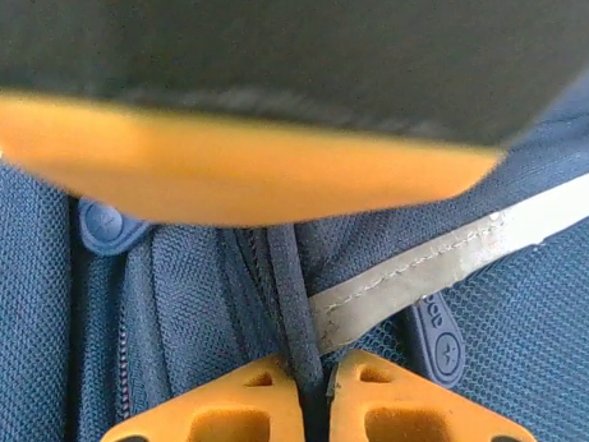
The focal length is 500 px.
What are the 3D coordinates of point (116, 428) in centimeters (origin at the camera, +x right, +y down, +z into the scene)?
(-2.3, 2.7, 6.8)

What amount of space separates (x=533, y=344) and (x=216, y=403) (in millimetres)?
92

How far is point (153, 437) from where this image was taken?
0.215 feet

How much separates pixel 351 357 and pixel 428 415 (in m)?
0.019

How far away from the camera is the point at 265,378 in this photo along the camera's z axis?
82 mm

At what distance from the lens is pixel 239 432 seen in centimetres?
7.5

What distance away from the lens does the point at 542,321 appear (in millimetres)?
132

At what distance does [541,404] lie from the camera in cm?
12.6

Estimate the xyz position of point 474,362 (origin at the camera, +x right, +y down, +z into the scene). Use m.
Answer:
(0.044, 0.034, 0.120)

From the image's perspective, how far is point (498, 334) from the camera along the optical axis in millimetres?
124

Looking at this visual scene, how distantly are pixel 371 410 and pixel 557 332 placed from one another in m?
0.087

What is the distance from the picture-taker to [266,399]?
75 millimetres

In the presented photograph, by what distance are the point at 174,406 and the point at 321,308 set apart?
32 mm

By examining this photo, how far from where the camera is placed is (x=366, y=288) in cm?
9.9

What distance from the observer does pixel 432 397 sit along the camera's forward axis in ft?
0.240

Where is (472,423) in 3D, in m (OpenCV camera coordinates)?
(0.024, 0.027, 0.066)

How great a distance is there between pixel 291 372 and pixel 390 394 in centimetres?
1.7
